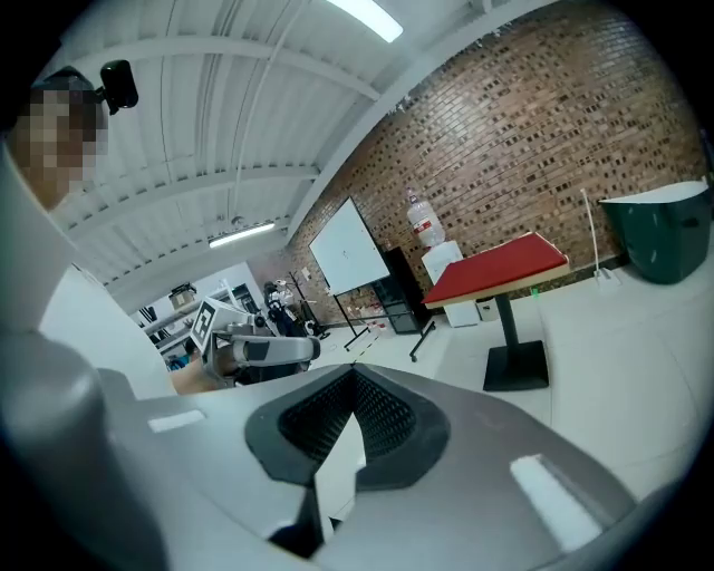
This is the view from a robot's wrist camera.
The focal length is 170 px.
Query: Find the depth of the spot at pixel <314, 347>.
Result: Estimated at 0.6 feet.
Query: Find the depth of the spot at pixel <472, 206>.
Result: Estimated at 4.5 feet.
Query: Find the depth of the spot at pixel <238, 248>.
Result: Estimated at 11.0 feet.
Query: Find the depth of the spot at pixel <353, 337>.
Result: Estimated at 9.6 feet.
